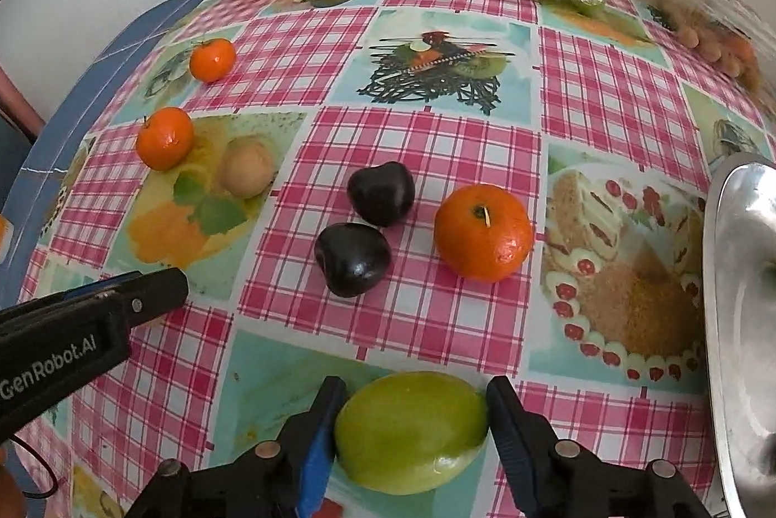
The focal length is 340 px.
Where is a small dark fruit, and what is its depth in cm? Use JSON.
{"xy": [351, 252], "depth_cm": 11.7}
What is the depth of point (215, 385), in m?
0.126
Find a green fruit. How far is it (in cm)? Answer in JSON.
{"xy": [409, 430], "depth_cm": 8.8}
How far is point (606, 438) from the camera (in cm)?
11.3
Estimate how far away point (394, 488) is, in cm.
9.0
